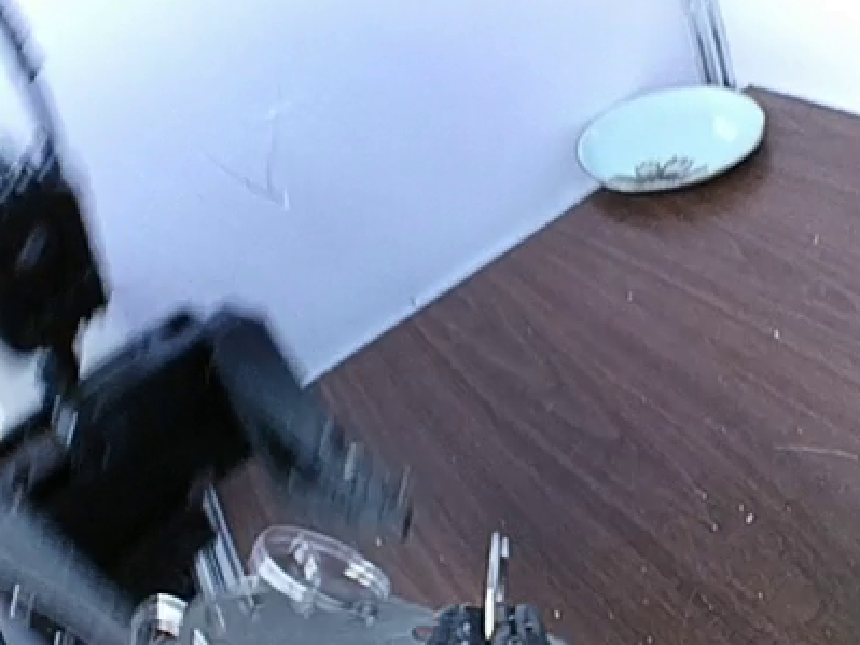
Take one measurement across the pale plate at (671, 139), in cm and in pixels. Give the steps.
Real span ≈ 19.6 cm
Edges: (578, 157), (764, 120)
Span in pixels = sqrt((764 - 578)^2 + (157 - 120)^2) = 190 px
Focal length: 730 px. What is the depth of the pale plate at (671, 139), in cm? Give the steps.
Distance from the camera = focal length * real span / span in pixels = 730 * 19.6 / 190 = 75.3 cm
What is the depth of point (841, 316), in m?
0.483
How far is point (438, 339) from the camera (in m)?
0.628
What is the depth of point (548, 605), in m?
0.392
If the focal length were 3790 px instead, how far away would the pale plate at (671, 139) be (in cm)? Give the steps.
Distance from the camera = focal length * real span / span in pixels = 3790 * 19.6 / 190 = 391.0 cm
